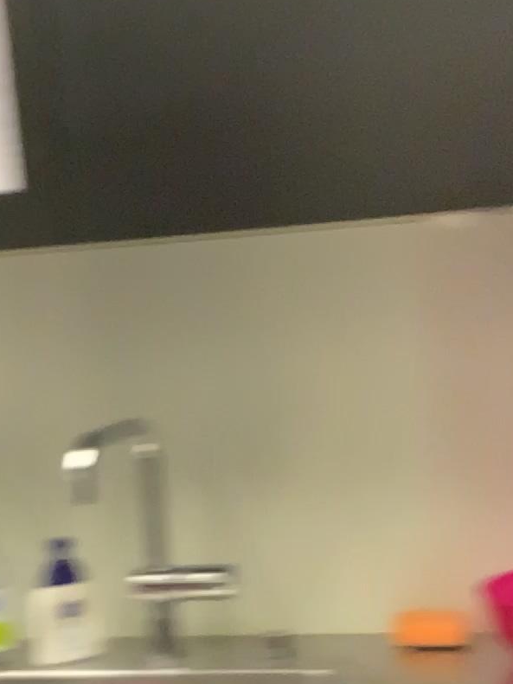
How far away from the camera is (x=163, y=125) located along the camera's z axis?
4.90 ft

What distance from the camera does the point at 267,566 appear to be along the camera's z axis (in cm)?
187

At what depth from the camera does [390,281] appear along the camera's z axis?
1814 millimetres

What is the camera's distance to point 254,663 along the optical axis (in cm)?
180

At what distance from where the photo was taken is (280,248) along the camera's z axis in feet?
6.03

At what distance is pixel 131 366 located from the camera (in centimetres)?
188

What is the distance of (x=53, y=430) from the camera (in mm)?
1904

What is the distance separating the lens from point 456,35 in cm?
143

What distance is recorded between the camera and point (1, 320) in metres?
1.92
